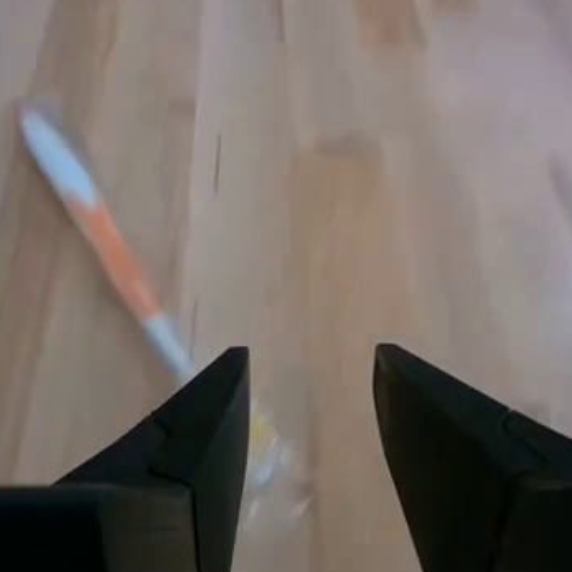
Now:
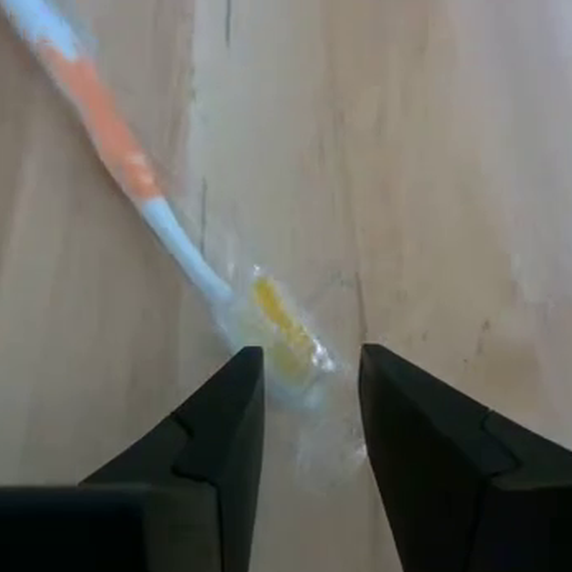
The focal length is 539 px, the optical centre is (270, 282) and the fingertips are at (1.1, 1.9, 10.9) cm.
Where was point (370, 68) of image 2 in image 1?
[323, 217]
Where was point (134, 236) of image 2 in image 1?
[137, 345]
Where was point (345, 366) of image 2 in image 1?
[293, 450]
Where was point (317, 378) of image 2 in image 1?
[271, 460]
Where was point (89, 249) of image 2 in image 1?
[103, 354]
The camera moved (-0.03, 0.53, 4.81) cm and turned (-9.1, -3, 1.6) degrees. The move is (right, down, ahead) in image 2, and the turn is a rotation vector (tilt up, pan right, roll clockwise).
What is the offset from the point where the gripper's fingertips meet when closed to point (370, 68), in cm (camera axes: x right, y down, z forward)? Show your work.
Same point in image 1: (323, 217)
Lens distortion: small
With the camera's turn undone = (323, 217) rotated by (9.1, 3, -1.6) degrees = (351, 125)
Shift in y = 125 − 68 = 57 px
Pixels from centre = 125 − 282 = -157 px
Depth = (focal length × move down − pixels from centre × move ahead) / shift = (539 × 0.53 − (-157) × 4.81) / 57 = (285.67 − (-755.17)) / 57 = 1040.84 / 57 = 18.3 cm
Right of the camera = (x − centre x) × depth / focal length = (370 − 270) × 18.3 / 539 = 3.4 cm
Down from the camera = (y − centre y) × depth / focal length = (68 − 282) × 18.3 / 539 = -7.3 cm
Offset = (right, down, depth) − fingertips = (3.4, -7.3, 18.3) − (1.1, 1.9, 10.9) = (2.3, -9.2, 7.4) cm
Between the fingers? no
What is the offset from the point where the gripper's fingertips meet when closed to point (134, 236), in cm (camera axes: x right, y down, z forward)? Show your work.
Same point in image 1: (137, 345)
Lens distortion: small
With the camera's turn undone = (137, 345) rotated by (9.1, 3, -1.6) degrees = (168, 262)
Shift in x = 168 − 134 = 34 px
Pixels from centre = 168 − 270 = -102 px
Depth = (focal length × move right − pixels from centre × move ahead) / shift = (539 × (-0.03) − (-102) × 4.81) / 34 = (-16.17 − (-490.62)) / 34 = 474.45 / 34 = 14.0 cm
Right of the camera = (x − centre x) × depth / focal length = (134 − 270) × 14.0 / 539 = -3.5 cm
Down from the camera = (y − centre y) × depth / focal length = (236 − 282) × 14.0 / 539 = -1.2 cm
Offset = (right, down, depth) − fingertips = (-3.5, -1.2, 14.0) − (1.1, 1.9, 10.9) = (-4.6, -3.1, 3.1) cm
Between the fingers? no
